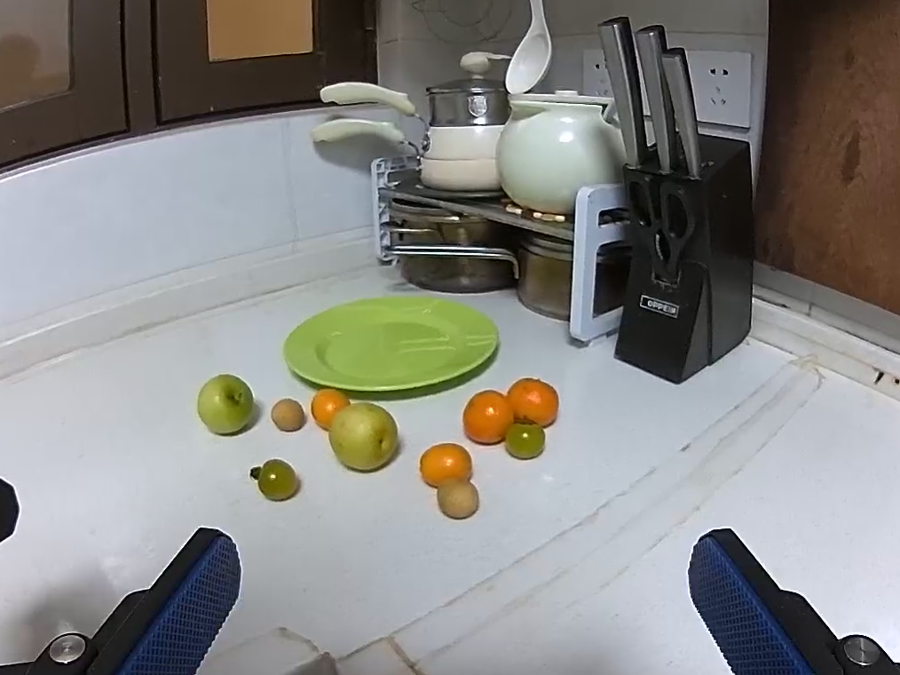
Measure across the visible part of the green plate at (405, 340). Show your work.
Real size ≈ 21.8 cm
Opposite edges: (284, 355), (497, 333)
Size in pixels = √((497 - 284)² + (355 - 333)²) = 214 px
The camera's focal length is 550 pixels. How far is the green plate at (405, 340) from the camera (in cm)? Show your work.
Depth = focal length · real size / size in pixels = 550 · 21.8 / 214 = 56.0 cm
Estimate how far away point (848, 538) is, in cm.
30.4
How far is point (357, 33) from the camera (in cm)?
74.4
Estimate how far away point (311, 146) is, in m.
0.717
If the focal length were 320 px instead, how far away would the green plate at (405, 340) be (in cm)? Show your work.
Depth = focal length · real size / size in pixels = 320 · 21.8 / 214 = 32.6 cm
